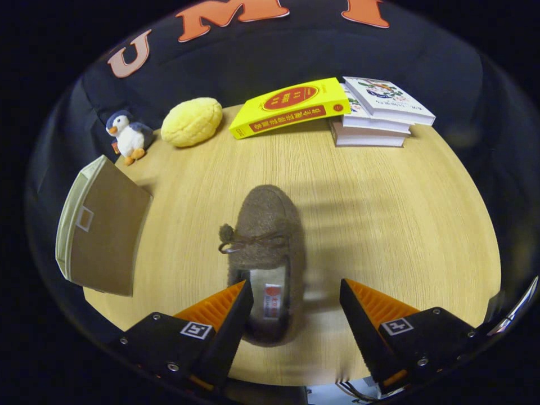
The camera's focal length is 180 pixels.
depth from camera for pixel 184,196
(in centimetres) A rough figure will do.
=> 35 centimetres.
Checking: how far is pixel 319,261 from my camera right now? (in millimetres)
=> 225 millimetres.
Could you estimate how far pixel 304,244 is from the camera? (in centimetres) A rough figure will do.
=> 24 centimetres.
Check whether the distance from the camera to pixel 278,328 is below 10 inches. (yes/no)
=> Yes.
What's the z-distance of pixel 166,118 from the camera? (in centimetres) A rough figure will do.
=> 37 centimetres.
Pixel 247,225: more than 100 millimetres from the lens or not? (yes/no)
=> Yes.
